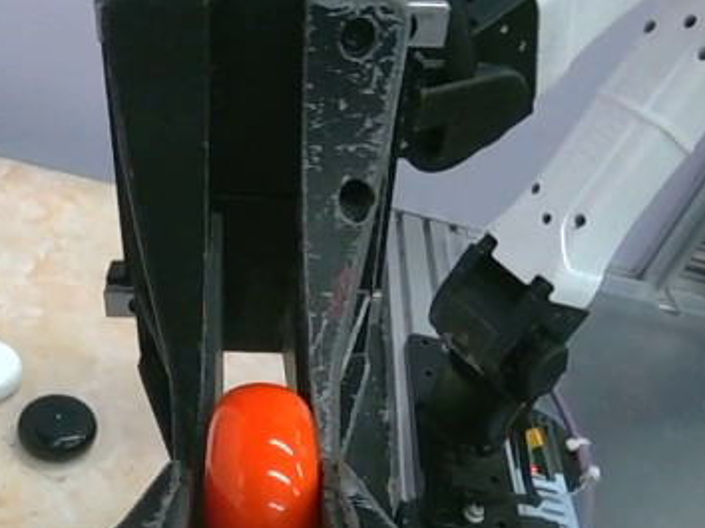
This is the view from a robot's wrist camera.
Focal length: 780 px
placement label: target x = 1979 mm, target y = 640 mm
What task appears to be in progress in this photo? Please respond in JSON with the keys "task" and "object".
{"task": "gripping or picking up an object with a robotic gripper", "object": "glossy orange-red rounded object"}
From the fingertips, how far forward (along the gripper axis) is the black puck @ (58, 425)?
~209 mm.
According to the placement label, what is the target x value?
The target x value is 1979 mm.
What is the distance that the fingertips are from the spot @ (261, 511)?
~23 mm.
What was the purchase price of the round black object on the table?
The price of the round black object cannot be determined from the photo.
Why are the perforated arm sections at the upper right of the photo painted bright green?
The arm sections at the upper right are white, not bright green.
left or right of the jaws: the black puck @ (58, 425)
Left.
